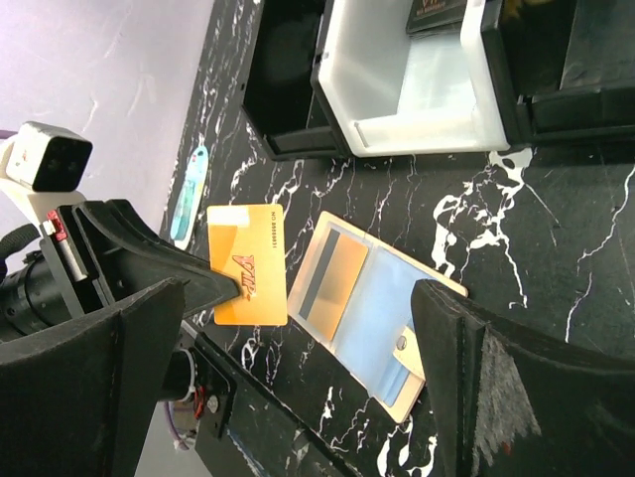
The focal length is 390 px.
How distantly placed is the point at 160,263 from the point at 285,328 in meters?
0.156

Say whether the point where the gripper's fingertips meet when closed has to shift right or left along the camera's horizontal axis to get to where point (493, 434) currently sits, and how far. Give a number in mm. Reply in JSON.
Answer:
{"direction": "right", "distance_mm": 46}

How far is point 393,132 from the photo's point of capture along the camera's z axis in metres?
0.265

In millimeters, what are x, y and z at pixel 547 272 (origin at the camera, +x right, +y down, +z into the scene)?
(127, 17, 215)

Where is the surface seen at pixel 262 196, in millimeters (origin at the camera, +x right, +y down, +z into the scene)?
(-65, -54, 458)

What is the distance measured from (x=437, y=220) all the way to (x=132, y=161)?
1.938ft

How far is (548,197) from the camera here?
0.728 feet

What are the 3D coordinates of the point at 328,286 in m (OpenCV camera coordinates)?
(0.009, 0.038, 0.338)

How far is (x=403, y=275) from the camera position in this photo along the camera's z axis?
0.929 feet

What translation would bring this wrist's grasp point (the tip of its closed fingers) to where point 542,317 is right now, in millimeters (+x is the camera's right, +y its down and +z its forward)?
(132, 25, 65)

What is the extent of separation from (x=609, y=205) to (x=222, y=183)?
452mm

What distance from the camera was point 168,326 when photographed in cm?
13.1

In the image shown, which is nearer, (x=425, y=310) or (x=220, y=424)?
(x=425, y=310)

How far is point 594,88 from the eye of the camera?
17.2 centimetres

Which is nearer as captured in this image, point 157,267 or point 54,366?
point 54,366

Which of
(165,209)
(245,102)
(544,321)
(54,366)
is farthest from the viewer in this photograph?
(165,209)

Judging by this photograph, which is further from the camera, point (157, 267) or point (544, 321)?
point (157, 267)

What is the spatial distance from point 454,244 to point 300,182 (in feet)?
0.631

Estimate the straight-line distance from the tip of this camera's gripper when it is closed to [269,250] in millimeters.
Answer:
121

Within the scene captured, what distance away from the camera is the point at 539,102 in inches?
7.43

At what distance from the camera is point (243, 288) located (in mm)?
273

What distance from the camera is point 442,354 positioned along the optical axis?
4.49 inches

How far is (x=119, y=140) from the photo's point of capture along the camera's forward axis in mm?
662

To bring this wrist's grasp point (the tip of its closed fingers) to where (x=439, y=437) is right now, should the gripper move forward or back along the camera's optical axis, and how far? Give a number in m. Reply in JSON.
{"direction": "back", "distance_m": 0.031}

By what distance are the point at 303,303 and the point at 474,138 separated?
0.206m

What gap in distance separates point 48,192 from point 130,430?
228mm

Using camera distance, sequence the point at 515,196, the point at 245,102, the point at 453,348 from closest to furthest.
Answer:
the point at 453,348, the point at 515,196, the point at 245,102
